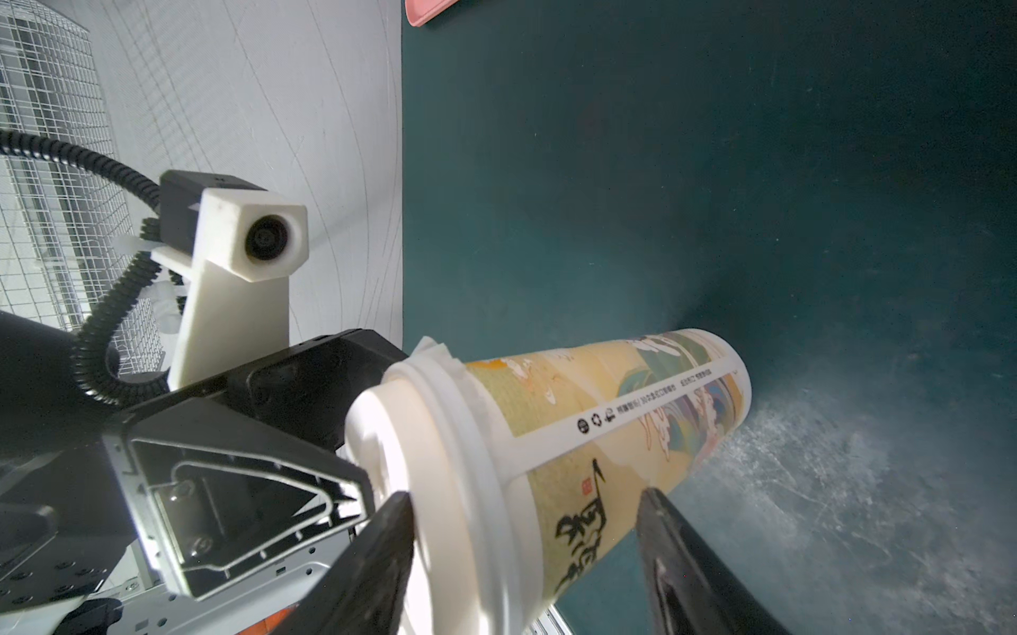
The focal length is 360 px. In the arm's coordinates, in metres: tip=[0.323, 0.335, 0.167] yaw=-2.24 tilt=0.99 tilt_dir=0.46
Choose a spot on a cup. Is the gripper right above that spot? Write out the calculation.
Cup: at (524, 446)
Spot straight below the gripper: (658, 448)
Gap right in the image ≈ -0.002 m
Gap up in the image ≈ 0.016 m
Image right, in the arm's axes = (cos(yaw), sin(yaw)) = (cos(-2.24), sin(-2.24)) = (-0.620, -0.784)
Image up, in the arm's axes = (-sin(yaw), cos(yaw)) = (0.784, -0.620)
Move = gap right × image right + gap up × image up = -0.002 × (-0.620, -0.784) + 0.016 × (0.784, -0.620) = (0.014, -0.008) m
Goal = tip + move = (0.323, 0.335) + (0.014, -0.008) = (0.337, 0.327) m
Length of the move = √(0.014² + (-0.008)²) = 0.016 m
Lined up (within 0.02 m)? 0.016 < 0.02, so yes
